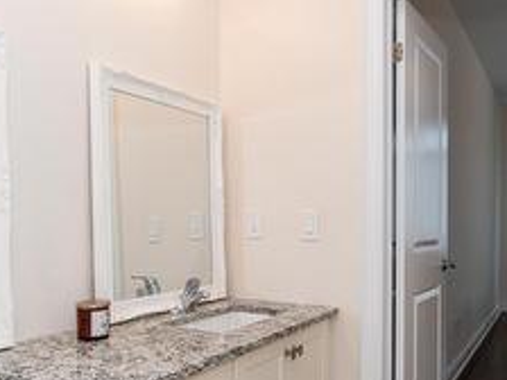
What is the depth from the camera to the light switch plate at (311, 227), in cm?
224.4
